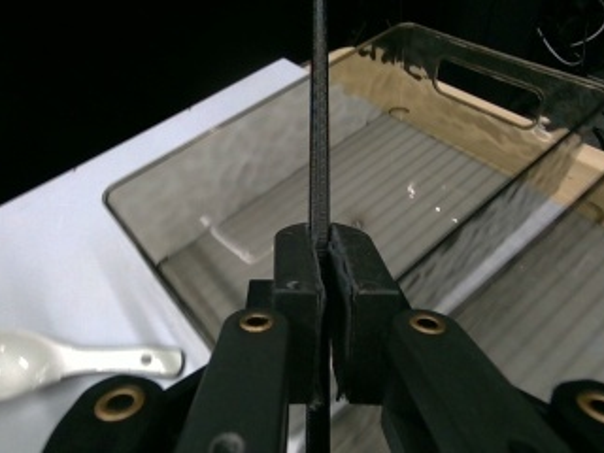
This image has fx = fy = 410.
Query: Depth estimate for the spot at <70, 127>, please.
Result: 42.5 centimetres
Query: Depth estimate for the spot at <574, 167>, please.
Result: 28.5 centimetres
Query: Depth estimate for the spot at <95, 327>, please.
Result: 25.9 centimetres
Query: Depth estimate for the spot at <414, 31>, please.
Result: 31.6 centimetres
